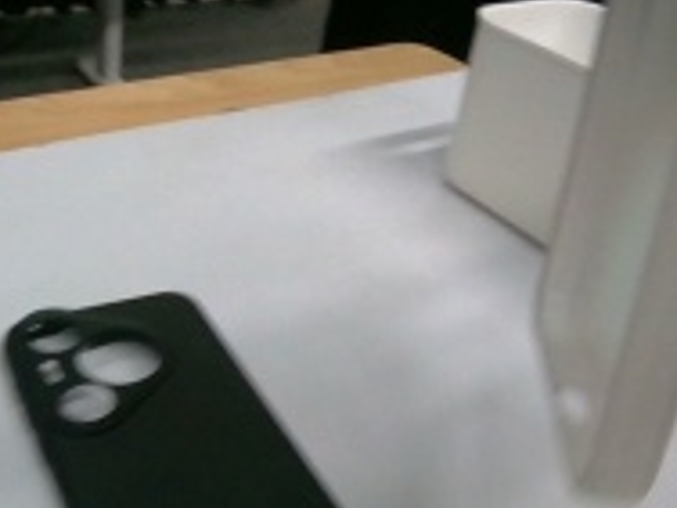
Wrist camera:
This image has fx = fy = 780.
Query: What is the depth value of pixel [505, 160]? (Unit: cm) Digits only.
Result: 41.3
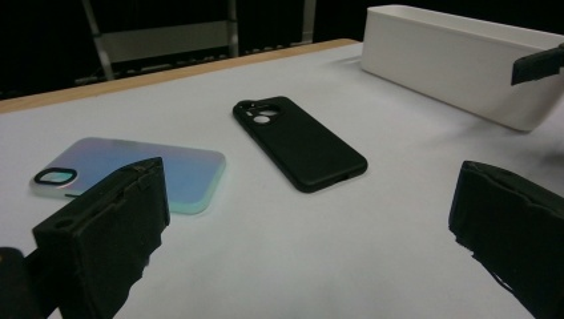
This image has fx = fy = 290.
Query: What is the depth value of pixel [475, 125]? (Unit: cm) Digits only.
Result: 36.0
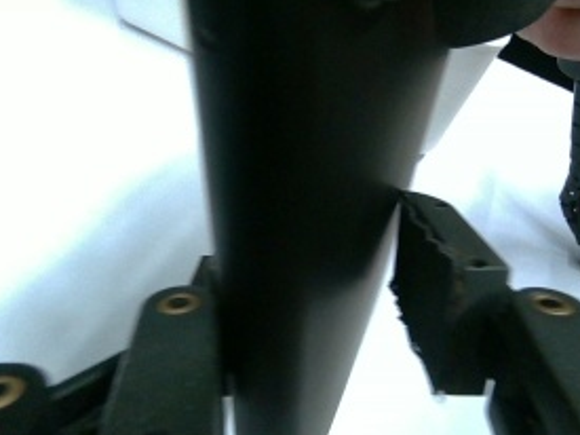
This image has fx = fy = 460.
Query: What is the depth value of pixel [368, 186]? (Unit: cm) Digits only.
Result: 8.3
